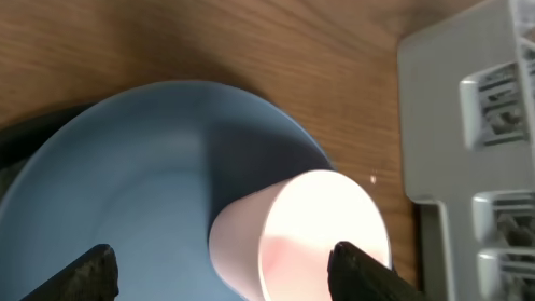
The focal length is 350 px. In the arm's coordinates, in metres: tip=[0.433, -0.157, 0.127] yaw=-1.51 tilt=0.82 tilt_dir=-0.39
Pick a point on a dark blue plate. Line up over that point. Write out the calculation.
Dark blue plate: pixel (180, 146)
Going straight down, the gripper lands at: (130, 243)
Error right in the image ~ 0.026 m
Error up in the image ~ 0.061 m
Image right, in the arm's axes = (cos(yaw), sin(yaw)) = (cos(-1.51), sin(-1.51)) = (0.061, -0.998)
Image up, in the arm's axes = (-sin(yaw), cos(yaw)) = (0.998, 0.061)
Move = error right * image right + error up * image up = 0.026 * (0.061, -0.998) + 0.061 * (0.998, 0.061) = (0.062, -0.022) m
Target = tip + move = (0.433, -0.157) + (0.062, -0.022) = (0.495, -0.179) m
Length of the move = sqrt(0.062**2 + (-0.022)**2) = 0.066 m
Lined up before the move (within 0.02 m)? 0.066 >= 0.02, so no
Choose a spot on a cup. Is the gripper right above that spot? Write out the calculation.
Cup: pixel (333, 217)
Going straight down, the gripper lands at: (130, 243)
Error right in the image ~ 0.089 m
Error up in the image ~ 0.016 m
Image right, in the arm's axes = (cos(yaw), sin(yaw)) = (cos(-1.51), sin(-1.51)) = (0.061, -0.998)
Image up, in the arm's axes = (-sin(yaw), cos(yaw)) = (0.998, 0.061)
Move = error right * image right + error up * image up = 0.089 * (0.061, -0.998) + 0.016 * (0.998, 0.061) = (0.021, -0.088) m
Target = tip + move = (0.433, -0.157) + (0.021, -0.088) = (0.454, -0.245) m
Length of the move = sqrt(0.021**2 + (-0.088)**2) = 0.090 m
Lined up (within 0.02 m)? 0.090 >= 0.02, so no
